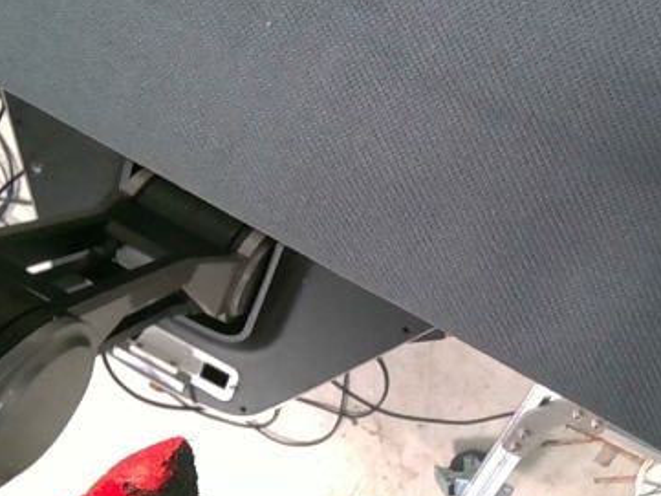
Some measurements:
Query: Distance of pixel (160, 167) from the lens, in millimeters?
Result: It's 154 millimeters away.
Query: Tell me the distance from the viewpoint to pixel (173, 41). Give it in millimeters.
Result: Its depth is about 142 millimeters.
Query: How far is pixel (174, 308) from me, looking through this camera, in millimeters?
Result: Roughly 718 millimeters from the viewpoint.
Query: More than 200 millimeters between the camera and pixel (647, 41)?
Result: No
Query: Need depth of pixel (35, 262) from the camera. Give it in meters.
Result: Pixel (35, 262) sits about 0.636 meters away.
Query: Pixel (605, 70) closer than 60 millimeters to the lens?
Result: No
